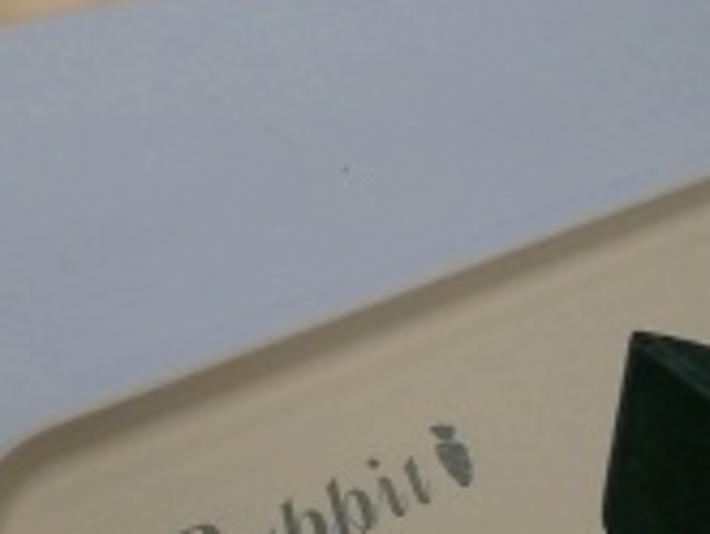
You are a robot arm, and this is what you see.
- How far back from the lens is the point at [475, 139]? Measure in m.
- 0.377 m
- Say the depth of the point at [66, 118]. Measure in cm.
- 35.3 cm
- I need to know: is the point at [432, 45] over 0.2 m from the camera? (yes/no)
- Yes
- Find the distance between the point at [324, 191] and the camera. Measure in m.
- 0.337 m
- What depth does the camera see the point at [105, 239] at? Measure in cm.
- 30.0 cm
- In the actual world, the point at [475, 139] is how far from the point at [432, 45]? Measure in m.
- 0.077 m
